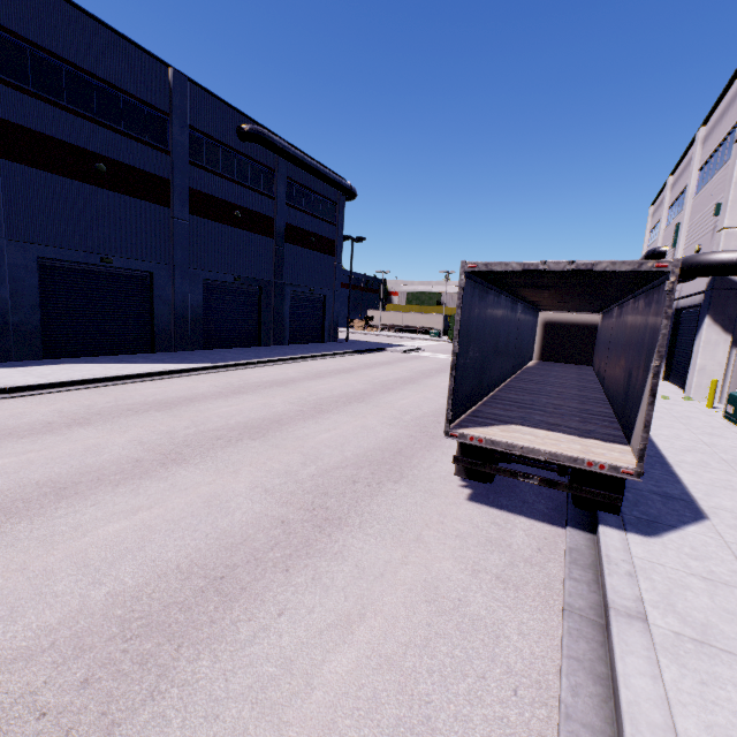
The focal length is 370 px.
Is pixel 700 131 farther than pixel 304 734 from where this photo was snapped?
Yes

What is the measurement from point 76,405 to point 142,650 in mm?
9735

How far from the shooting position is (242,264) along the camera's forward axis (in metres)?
25.0

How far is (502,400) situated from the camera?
345 inches

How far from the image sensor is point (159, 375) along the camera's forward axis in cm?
1518

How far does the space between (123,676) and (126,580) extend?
126cm

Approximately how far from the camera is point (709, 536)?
5.40 metres

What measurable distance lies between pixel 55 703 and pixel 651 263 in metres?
7.39

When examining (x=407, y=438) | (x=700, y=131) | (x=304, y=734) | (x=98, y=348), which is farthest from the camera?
(x=700, y=131)

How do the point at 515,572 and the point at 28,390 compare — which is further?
the point at 28,390

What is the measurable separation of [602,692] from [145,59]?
26.9 m

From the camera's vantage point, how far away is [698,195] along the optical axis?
68.2 feet

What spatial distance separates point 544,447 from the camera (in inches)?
219

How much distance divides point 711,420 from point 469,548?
13.0 meters

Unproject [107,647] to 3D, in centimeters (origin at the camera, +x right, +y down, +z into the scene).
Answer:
(-237, 254, 335)

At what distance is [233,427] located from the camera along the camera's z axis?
9.59 meters

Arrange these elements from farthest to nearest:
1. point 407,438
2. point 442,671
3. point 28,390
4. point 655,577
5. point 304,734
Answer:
1. point 28,390
2. point 407,438
3. point 655,577
4. point 442,671
5. point 304,734

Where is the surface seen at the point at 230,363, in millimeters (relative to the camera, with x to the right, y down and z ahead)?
(-6850, -258, 18344)

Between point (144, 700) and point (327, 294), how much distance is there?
3249cm

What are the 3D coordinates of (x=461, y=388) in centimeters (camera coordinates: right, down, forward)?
(169, 37, 673)

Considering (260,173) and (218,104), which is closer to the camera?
(218,104)

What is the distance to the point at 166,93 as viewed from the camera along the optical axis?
19297 millimetres

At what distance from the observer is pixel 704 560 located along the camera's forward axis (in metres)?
4.80
